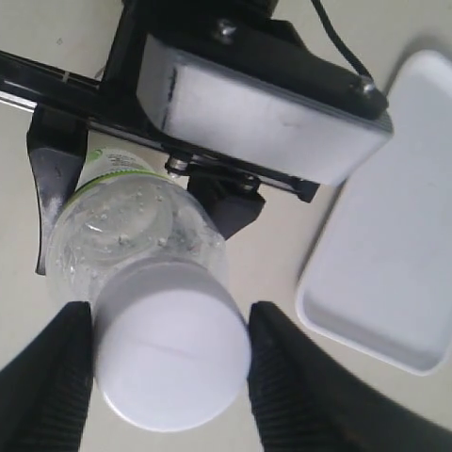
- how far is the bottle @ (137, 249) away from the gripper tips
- 34 mm
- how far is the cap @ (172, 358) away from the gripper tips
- 14 mm
